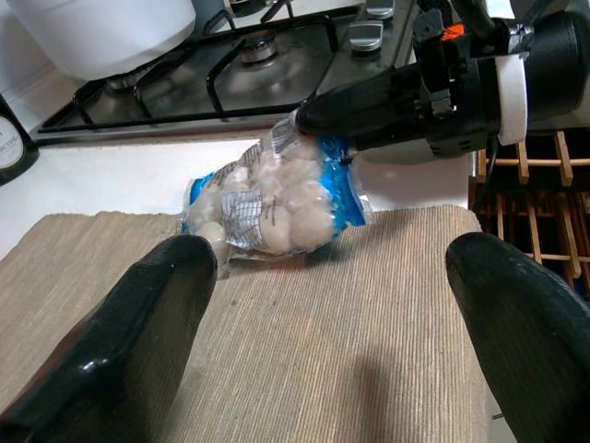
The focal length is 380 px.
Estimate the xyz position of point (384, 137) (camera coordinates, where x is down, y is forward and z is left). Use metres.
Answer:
(-0.047, 0.202, -0.047)

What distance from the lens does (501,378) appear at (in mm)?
75

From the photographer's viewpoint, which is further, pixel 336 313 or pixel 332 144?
pixel 332 144

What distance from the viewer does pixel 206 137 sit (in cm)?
35.6

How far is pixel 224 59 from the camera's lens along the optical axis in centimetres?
37.4

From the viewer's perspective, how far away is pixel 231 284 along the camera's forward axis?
20.8cm

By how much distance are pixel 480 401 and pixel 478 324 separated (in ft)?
0.259

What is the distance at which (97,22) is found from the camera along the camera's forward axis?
1.258 feet

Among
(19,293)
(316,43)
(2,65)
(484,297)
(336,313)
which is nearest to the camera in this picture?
(484,297)

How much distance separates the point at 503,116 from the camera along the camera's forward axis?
164 millimetres

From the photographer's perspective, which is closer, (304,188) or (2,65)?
(304,188)

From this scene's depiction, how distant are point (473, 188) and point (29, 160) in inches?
18.22

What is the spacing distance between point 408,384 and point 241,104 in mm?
297

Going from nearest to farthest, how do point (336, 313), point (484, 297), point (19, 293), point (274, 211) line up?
1. point (484, 297)
2. point (336, 313)
3. point (274, 211)
4. point (19, 293)

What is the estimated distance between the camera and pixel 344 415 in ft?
0.475

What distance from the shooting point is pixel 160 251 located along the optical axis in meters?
0.082

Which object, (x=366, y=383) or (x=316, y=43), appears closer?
(x=366, y=383)

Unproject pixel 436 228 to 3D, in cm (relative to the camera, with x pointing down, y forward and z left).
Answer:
(0.2, 19.6, -7.3)

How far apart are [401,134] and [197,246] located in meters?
0.144

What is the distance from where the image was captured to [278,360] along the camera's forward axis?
0.168m

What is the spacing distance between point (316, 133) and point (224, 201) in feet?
0.225

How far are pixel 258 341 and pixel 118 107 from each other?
0.392 m

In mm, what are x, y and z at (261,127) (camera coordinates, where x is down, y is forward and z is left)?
(-86, 333, 32)
